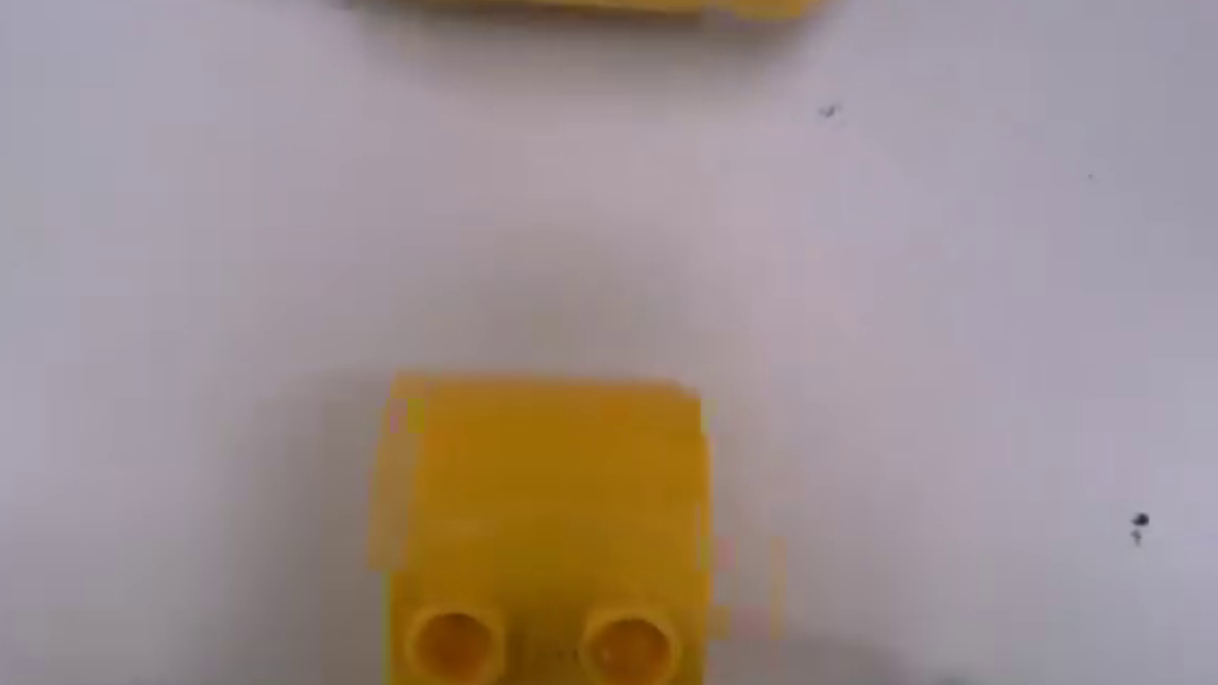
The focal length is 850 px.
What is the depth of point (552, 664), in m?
0.08
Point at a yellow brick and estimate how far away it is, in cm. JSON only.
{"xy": [548, 496], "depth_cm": 8.1}
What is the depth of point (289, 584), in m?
0.10
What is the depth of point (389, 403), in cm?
9.7
